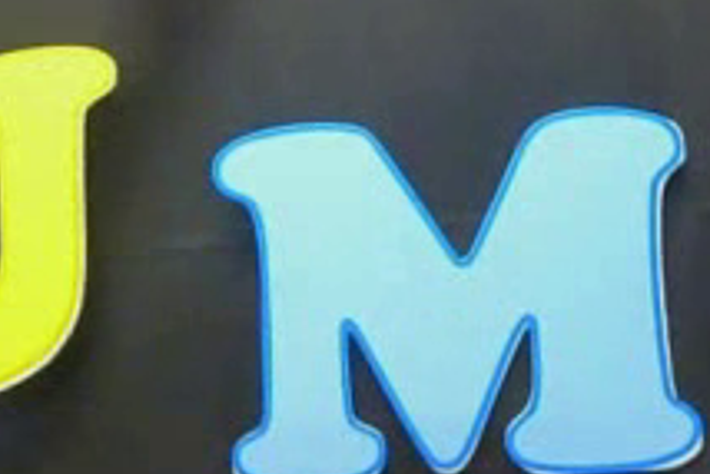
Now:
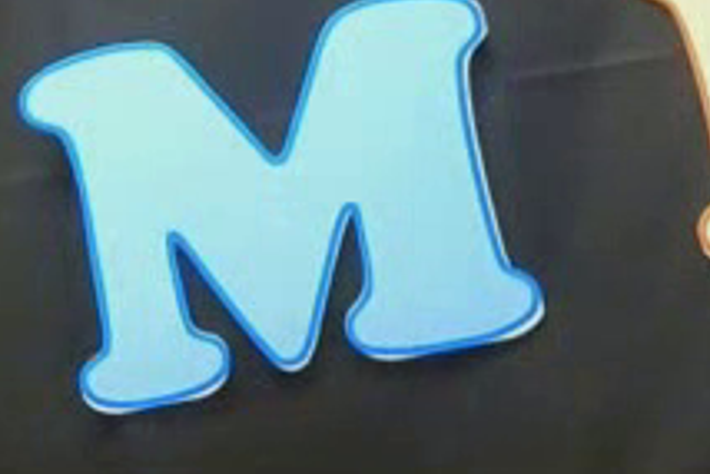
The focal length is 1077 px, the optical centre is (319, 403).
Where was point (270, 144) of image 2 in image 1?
[457, 244]
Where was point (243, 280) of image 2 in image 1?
[411, 376]
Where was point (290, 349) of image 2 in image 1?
[447, 452]
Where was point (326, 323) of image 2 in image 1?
[487, 430]
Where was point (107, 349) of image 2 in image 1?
[264, 426]
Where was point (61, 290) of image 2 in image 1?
[226, 359]
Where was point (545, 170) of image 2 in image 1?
out of view
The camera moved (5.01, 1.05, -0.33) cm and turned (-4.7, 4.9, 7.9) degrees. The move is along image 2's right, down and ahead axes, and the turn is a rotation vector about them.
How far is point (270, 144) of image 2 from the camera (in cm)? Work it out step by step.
In image 1: (457, 244)
Lens distortion: too large to triangulate
Depth ≈ 76.7 cm
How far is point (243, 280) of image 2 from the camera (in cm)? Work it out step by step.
In image 1: (411, 376)
Lens distortion: too large to triangulate
Depth ≈ 77.7 cm
